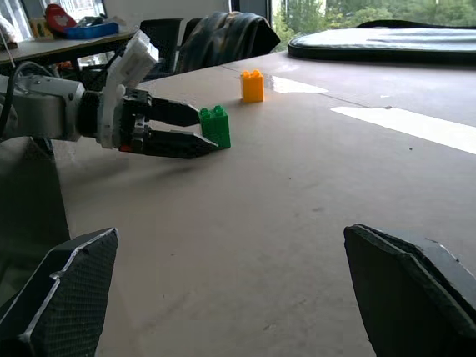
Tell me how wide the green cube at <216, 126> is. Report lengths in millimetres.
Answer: 30 mm
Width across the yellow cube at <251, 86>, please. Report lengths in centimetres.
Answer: 3.4 cm
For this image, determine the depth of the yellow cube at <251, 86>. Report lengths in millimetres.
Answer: 499 mm
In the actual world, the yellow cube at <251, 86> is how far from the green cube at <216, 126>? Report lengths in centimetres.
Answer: 17.6 cm
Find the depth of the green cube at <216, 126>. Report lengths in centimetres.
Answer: 36.1 cm
